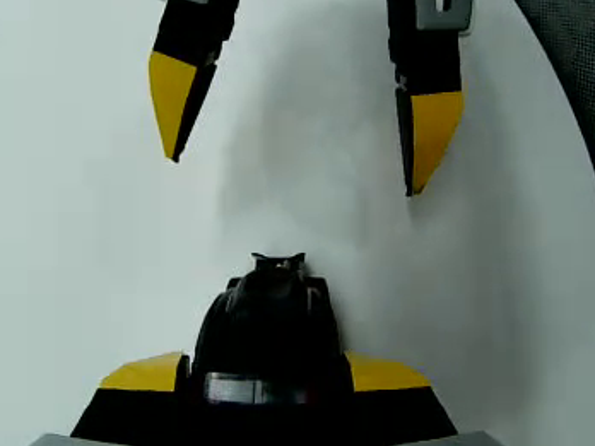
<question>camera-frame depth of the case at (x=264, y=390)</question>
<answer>8.6 centimeters</answer>
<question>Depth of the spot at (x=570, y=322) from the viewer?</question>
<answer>16.0 centimeters</answer>
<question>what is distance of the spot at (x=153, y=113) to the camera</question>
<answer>21.6 centimeters</answer>
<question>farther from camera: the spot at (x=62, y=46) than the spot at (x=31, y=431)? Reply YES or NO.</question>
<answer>YES</answer>
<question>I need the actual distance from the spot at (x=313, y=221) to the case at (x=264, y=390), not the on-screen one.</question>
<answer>11.3 centimeters</answer>
